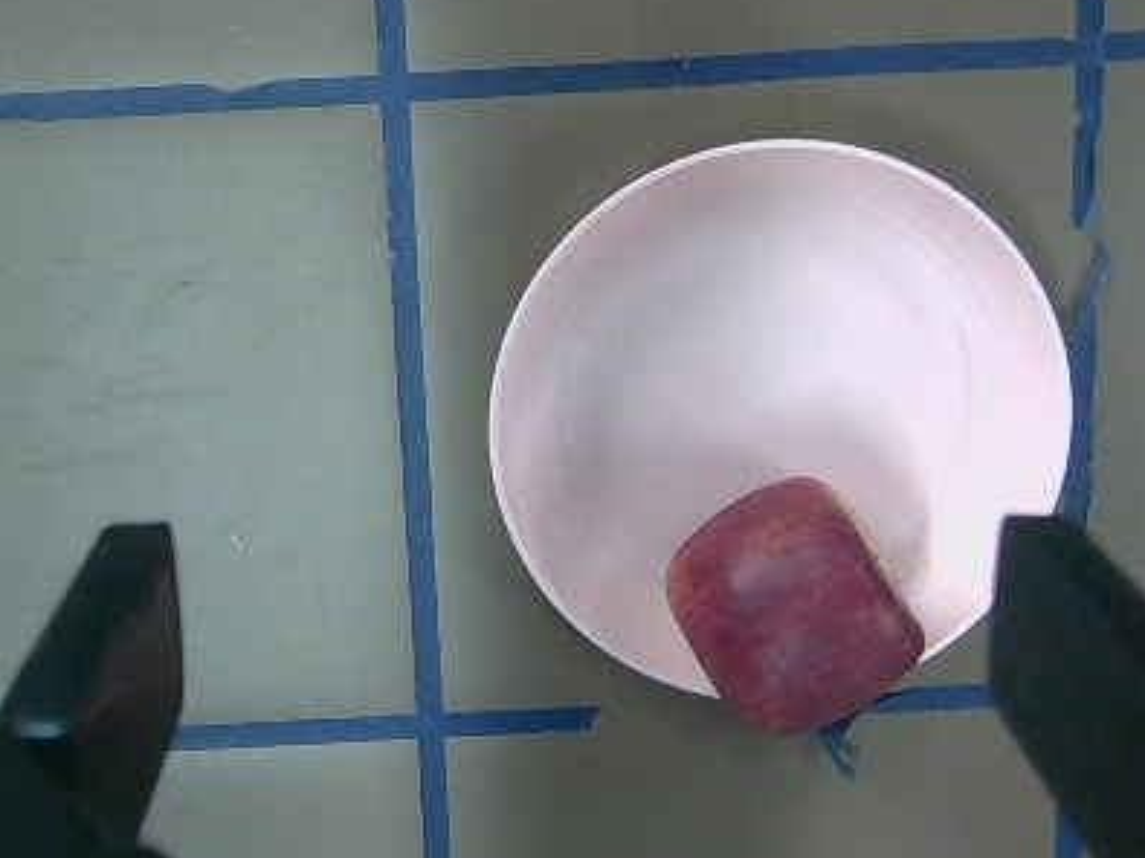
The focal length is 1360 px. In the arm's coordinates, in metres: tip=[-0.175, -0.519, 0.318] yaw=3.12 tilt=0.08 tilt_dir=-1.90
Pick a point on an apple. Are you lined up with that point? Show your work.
Apple: pixel (798, 627)
Spot straight below the gripper: (517, 221)
Error right in the image ≈ 0.084 m
Error up in the image ≈ -0.121 m
Image right, in the arm's axes = (cos(yaw), sin(yaw)) = (cos(3.12), sin(3.12)) = (-1.000, 0.022)
Image up, in the arm's axes = (-sin(yaw), cos(yaw)) = (-0.022, -1.000)
Move = error right × image right + error up × image up = 0.084 × (-1.000, 0.022) + (-0.121) × (-0.022, -1.000) = (-0.081, 0.123) m
Goal = tip + move = (-0.175, -0.519) + (-0.081, 0.123) = (-0.256, -0.396) m
Length of the move = √((-0.081)² + 0.123²) = 0.147 m
Lined up (within 0.02 m)? 0.147 ≥ 0.02, so no
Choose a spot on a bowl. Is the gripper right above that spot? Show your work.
Bowl: pixel (781, 308)
Spot straight below the gripper: (517, 221)
Error right in the image ≈ 0.092 m
Error up in the image ≈ -0.033 m
Image right, in the arm's axes = (cos(yaw), sin(yaw)) = (cos(3.12), sin(3.12)) = (-1.000, 0.022)
Image up, in the arm's axes = (-sin(yaw), cos(yaw)) = (-0.022, -1.000)
Move = error right × image right + error up × image up = 0.092 × (-1.000, 0.022) + (-0.033) × (-0.022, -1.000) = (-0.091, 0.035) m
Goal = tip + move = (-0.175, -0.519) + (-0.091, 0.035) = (-0.266, -0.484) m
Length of the move = √((-0.091)² + 0.035²) = 0.097 m
Lined up (within 0.02 m)? 0.097 ≥ 0.02, so no
